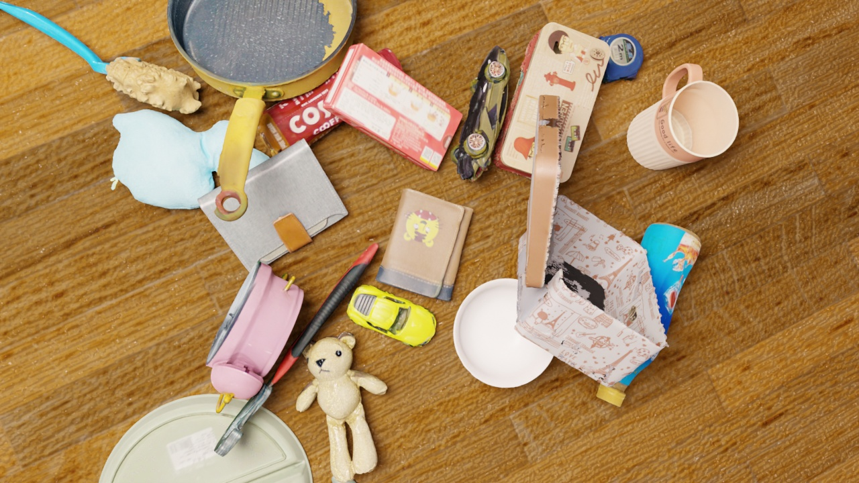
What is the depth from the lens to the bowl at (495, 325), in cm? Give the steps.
Opposite edges: (474, 289), (520, 386)
Real span parallel to the image plane ≈ 12.2 cm
Span in the image = √((520 − 474)² + (386 − 289)²) = 107 px
Focal length ≈ 620 px
Distance from the camera = focal length × real span ÷ span in the image = 620 × 12.2 ÷ 107 = 70.7 cm
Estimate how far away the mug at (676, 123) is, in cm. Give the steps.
Opposite edges: (721, 87), (645, 167)
Real span parallel to the image plane ≈ 13.0 cm
Span in the image = √((721 − 645)² + (167 − 87)²) = 110 px
Distance from the camera = focal length × real span ÷ span in the image = 620 × 13.0 ÷ 110 = 73.3 cm
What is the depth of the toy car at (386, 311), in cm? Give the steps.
Opposite edges: (350, 298), (435, 333)
Real span parallel to the image plane ≈ 10.4 cm
Span in the image = √((435 − 350)² + (333 − 298)²) = 92 px
Distance from the camera = focal length × real span ÷ span in the image = 620 × 10.4 ÷ 92 = 70.1 cm
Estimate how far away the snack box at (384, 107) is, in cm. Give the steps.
Opposite edges: (337, 72), (448, 145)
Real span parallel to the image plane ≈ 14.6 cm
Span in the image = √((448 − 337)² + (145 − 72)²) = 133 px
Distance from the camera = focal length × real span ÷ span in the image = 620 × 14.6 ÷ 133 = 68.1 cm
